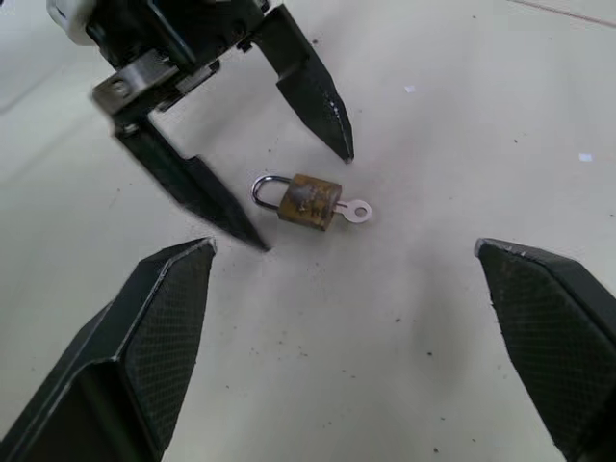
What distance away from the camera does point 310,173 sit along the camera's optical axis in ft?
0.56

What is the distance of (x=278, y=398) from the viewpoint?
12.3cm

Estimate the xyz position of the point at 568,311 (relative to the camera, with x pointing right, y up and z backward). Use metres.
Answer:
(0.047, -0.014, -0.067)

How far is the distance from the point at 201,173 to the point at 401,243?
79 mm

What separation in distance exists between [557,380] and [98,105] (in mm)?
131

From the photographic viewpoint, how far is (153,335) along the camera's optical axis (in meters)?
0.07

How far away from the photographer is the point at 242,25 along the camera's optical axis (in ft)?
0.43

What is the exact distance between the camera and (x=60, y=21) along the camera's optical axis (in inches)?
4.68

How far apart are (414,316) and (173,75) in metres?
0.11

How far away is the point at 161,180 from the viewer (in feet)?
0.42

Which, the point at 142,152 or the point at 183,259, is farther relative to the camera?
the point at 142,152

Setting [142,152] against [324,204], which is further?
[324,204]

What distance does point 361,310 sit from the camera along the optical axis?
138 millimetres

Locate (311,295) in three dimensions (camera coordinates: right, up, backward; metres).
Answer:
(0.003, -0.024, -0.143)

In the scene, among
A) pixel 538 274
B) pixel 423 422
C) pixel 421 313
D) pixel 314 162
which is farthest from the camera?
pixel 314 162

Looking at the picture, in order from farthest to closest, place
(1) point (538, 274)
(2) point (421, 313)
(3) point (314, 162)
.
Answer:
1. (3) point (314, 162)
2. (2) point (421, 313)
3. (1) point (538, 274)

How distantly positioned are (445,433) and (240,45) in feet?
0.49

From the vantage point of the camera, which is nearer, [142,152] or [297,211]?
[142,152]

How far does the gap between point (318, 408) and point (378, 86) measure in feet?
0.49

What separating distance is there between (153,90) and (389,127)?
105mm

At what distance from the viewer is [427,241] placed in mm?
146

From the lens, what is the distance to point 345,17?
8.58 inches

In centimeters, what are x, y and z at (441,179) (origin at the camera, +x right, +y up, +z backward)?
(5.8, 2.1, -15.9)
